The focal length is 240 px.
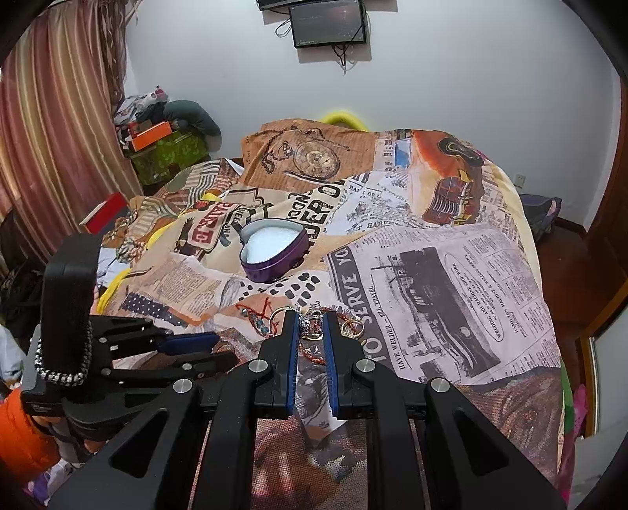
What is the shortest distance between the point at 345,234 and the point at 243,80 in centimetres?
148.4

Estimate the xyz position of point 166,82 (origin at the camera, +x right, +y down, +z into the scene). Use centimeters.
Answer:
(-109.7, -138.8, 128.4)

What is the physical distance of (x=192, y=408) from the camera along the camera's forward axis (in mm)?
57

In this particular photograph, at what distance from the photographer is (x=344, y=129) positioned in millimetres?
724

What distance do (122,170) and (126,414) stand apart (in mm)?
1935

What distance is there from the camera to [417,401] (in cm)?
6.2

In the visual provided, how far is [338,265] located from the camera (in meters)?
0.26

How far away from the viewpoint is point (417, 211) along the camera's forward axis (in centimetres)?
39.5

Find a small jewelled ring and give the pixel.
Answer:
[309,326]

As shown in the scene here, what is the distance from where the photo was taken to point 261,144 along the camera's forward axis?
0.62 meters

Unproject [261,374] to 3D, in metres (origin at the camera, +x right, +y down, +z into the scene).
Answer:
(-0.015, 0.038, 0.073)

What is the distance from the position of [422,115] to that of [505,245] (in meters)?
1.18

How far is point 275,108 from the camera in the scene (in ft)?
4.33

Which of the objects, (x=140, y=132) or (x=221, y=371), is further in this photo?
(x=140, y=132)

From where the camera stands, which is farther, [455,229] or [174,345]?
[455,229]

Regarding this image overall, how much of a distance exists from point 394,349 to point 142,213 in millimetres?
1052

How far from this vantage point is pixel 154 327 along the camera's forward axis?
0.18m
